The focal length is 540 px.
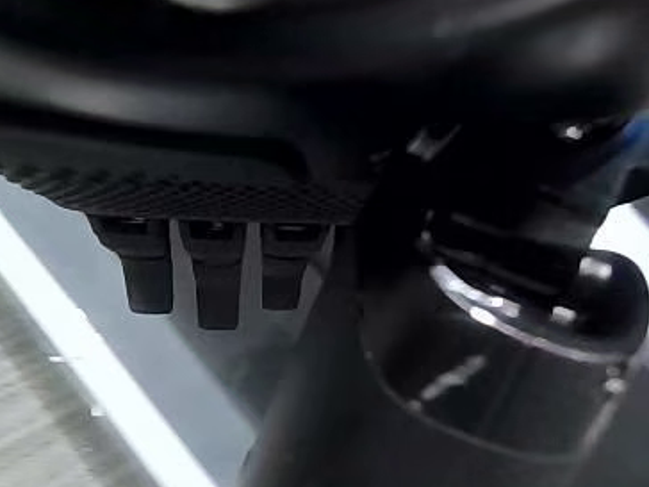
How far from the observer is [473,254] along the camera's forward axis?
66 mm

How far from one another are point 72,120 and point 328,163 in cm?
2.8

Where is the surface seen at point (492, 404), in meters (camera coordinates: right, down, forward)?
(0.019, 0.018, 0.062)

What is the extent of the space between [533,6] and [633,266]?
35 mm

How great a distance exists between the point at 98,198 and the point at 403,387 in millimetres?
50

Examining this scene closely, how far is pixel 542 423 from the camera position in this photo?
63 mm

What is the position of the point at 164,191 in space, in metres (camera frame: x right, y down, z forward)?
(-0.022, -0.007, 0.074)

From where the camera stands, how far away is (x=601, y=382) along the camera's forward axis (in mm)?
62

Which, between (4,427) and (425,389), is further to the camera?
(4,427)

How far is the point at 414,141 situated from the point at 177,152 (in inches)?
1.09

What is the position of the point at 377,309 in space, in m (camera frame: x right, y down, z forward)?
(0.006, 0.008, 0.067)

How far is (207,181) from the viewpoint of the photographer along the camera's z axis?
7.0 cm

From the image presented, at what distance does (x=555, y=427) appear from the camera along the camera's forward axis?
0.06 metres

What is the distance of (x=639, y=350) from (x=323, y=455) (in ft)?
0.13

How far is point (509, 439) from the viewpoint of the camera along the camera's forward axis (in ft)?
0.21

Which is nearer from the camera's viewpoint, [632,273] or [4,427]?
[632,273]

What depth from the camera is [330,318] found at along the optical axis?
0.241 feet

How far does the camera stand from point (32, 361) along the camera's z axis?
581 mm

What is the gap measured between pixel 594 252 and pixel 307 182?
3.6cm

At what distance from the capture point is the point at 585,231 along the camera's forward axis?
0.223 feet

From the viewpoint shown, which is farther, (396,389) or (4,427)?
(4,427)
